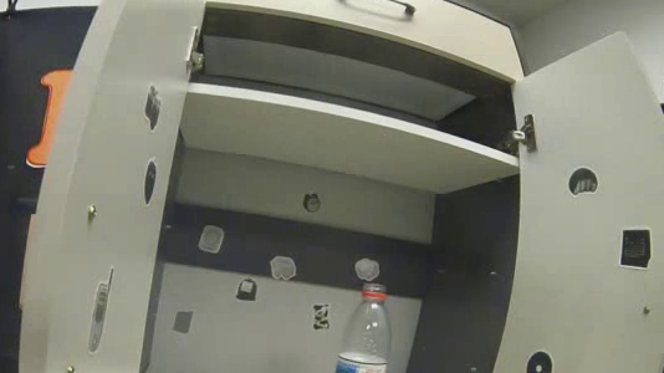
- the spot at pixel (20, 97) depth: 28.9in.
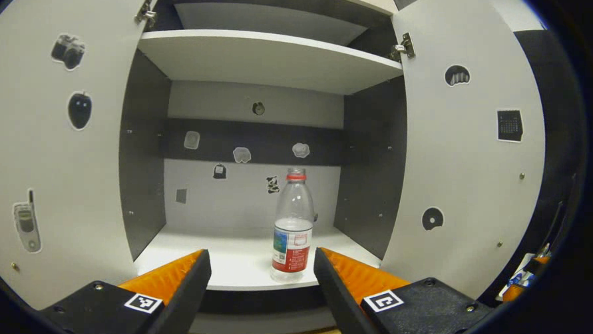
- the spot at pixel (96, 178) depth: 6.4in.
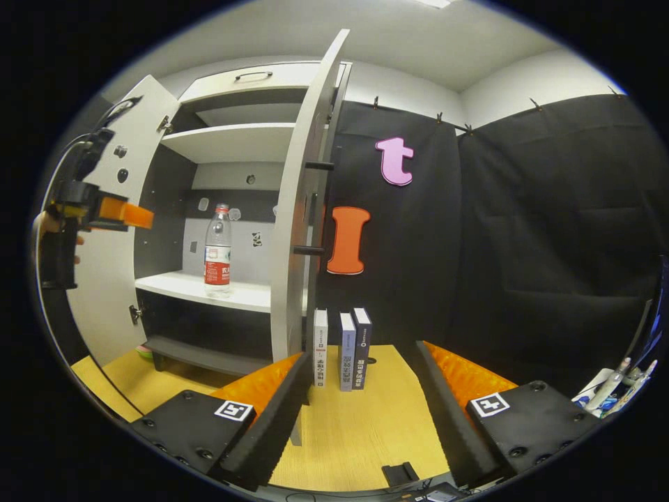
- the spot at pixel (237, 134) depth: 18.1in.
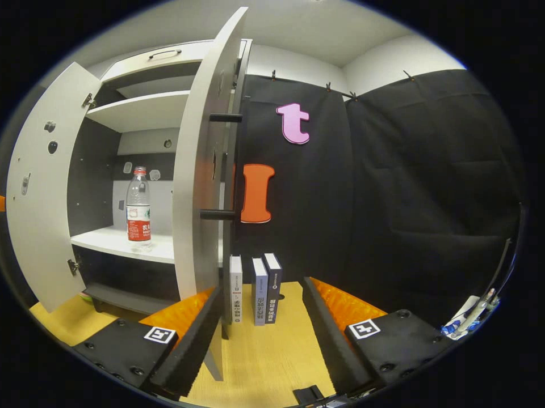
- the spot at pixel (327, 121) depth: 35.0in.
